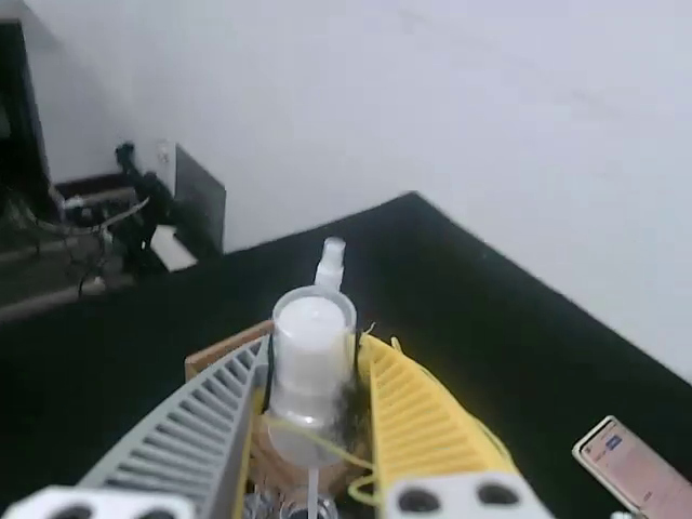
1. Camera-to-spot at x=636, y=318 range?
24.5 inches
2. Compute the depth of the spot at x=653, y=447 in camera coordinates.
19.6 inches
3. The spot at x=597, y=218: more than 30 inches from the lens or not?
No
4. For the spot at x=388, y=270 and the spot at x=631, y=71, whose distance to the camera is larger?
The spot at x=388, y=270
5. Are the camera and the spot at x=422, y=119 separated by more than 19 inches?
Yes
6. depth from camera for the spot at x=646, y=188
21.9 inches
